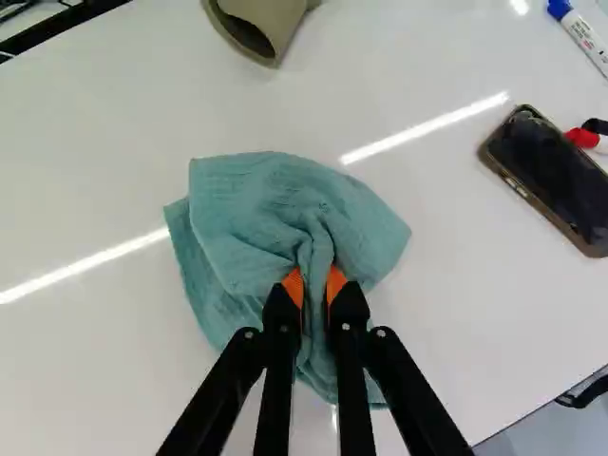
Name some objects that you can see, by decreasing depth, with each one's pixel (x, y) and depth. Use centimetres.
1. black smartphone: [527, 151]; 22.3 cm
2. beige cap: [263, 30]; 21.8 cm

